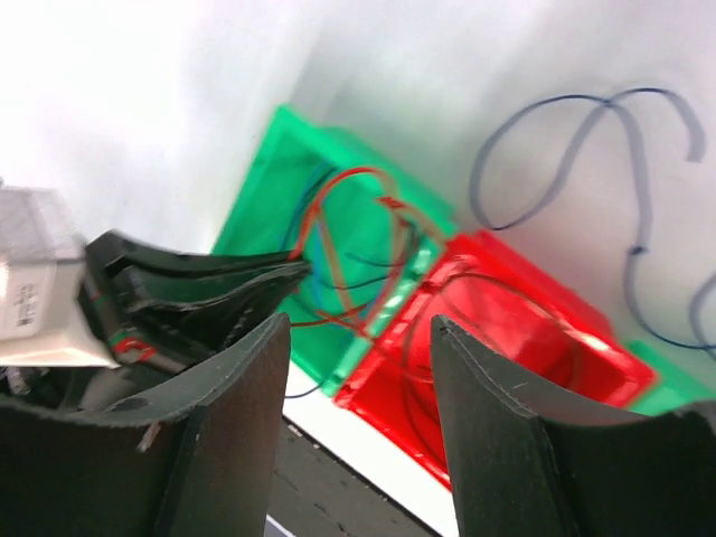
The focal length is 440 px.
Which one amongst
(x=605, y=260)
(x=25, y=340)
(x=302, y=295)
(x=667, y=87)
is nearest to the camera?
(x=25, y=340)

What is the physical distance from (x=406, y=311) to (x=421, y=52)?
16.6cm

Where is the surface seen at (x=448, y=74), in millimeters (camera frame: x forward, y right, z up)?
(277, 55, 121)

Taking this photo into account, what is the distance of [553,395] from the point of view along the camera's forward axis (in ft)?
0.253

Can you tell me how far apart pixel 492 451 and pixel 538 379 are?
0.82 inches

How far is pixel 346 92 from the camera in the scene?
1.002 ft

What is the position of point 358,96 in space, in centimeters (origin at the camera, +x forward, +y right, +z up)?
(30.3, -0.2, 11.6)

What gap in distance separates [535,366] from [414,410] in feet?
0.316

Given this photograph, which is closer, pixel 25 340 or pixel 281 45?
pixel 25 340

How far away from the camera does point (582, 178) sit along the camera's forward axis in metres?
0.265

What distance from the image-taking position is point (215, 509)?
7.3cm

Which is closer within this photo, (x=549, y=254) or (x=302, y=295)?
(x=549, y=254)

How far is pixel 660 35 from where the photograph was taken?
23.2cm

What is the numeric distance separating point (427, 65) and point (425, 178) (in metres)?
0.072

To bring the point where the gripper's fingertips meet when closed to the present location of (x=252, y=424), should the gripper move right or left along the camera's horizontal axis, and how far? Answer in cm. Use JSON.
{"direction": "left", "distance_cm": 2.2}

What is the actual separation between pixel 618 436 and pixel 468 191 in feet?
0.862

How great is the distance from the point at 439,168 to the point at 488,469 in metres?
0.243

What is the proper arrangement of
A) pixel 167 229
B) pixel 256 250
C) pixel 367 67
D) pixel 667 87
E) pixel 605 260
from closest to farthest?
pixel 667 87 < pixel 605 260 < pixel 367 67 < pixel 256 250 < pixel 167 229

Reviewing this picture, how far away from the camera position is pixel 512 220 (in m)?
0.287

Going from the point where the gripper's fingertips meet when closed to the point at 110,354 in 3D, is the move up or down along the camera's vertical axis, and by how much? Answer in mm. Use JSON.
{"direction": "down", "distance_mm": 23}

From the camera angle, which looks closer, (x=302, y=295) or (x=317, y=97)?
(x=317, y=97)

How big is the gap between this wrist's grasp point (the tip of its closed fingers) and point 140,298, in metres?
0.106

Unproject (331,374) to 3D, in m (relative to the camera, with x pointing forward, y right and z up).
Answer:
(0.282, -0.019, -0.071)

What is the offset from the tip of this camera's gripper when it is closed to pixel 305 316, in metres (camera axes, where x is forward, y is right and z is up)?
(0.213, -0.045, -0.026)

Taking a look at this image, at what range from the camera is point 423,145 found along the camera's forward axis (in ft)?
0.970

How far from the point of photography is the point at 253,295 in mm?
260

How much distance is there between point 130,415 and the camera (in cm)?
6.3
